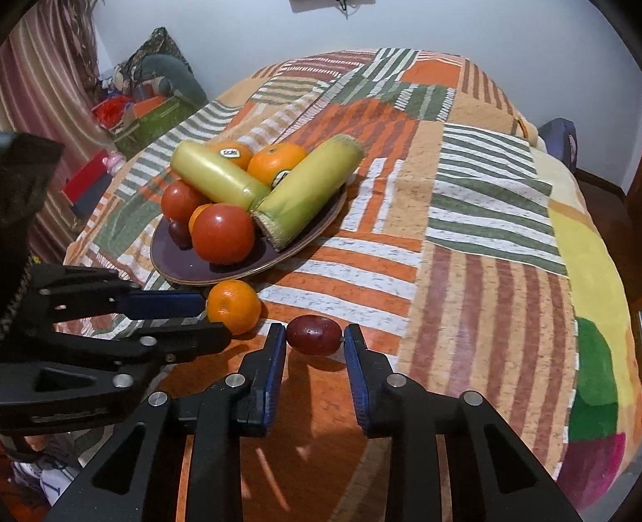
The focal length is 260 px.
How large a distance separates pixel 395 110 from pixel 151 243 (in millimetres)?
377

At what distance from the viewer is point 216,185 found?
0.190 meters

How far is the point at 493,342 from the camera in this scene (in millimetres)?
120

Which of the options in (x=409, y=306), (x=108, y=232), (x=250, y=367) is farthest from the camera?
(x=108, y=232)

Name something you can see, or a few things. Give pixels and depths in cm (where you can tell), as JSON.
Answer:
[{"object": "dark purple plate", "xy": [237, 269], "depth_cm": 17.4}, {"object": "red grape", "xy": [314, 336], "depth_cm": 11.1}, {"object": "loose mandarin", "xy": [234, 306], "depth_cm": 13.8}, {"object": "striped patchwork cloth", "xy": [465, 244], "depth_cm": 17.0}, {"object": "curtain", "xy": [42, 90]}]

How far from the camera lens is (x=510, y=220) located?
0.176 metres

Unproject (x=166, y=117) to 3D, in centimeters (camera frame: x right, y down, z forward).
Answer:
(-91.8, -88.0, 116.6)

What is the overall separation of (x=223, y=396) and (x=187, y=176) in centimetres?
19.3

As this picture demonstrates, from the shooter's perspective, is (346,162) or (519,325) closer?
(519,325)

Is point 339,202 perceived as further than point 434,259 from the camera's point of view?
Yes

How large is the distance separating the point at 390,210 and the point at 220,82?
1.629 m

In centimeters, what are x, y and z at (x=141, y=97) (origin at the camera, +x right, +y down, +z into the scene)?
(-105.1, -99.1, 101.0)

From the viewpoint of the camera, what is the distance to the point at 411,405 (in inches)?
2.47

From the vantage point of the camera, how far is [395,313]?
5.69 inches

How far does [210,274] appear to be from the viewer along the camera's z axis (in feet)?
0.566

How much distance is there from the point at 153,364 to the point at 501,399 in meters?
0.176

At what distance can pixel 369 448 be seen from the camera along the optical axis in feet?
0.307

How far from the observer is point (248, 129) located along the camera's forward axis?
1.254 ft
